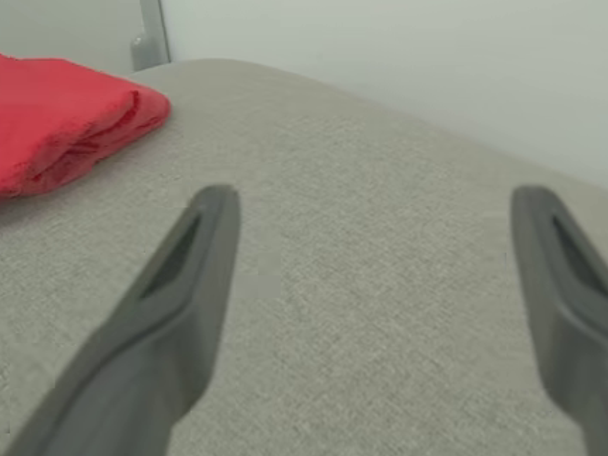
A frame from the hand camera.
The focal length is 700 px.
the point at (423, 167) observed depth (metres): 0.443
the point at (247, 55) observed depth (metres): 0.900
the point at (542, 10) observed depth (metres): 0.555
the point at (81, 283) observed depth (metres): 0.356
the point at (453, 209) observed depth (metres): 0.399
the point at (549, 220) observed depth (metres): 0.094
